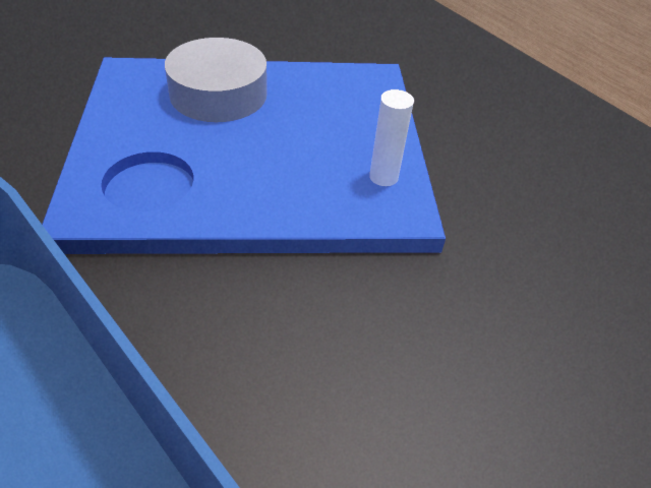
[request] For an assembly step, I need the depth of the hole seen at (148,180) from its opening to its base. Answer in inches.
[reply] 0.2 inches
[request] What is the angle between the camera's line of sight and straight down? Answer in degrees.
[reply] 43°
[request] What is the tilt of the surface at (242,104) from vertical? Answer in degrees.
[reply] 0°
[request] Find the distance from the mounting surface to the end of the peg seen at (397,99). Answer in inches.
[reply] 1.5 inches
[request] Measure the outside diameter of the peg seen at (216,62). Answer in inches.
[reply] 1.8 inches
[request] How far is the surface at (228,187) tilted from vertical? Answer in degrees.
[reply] 90°
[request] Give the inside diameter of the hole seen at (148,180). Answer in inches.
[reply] 1.4 inches
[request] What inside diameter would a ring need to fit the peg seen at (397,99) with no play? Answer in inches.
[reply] 0.5 inches
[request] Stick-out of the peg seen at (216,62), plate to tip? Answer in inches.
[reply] 0.6 inches
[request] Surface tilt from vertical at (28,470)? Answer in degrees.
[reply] 90°
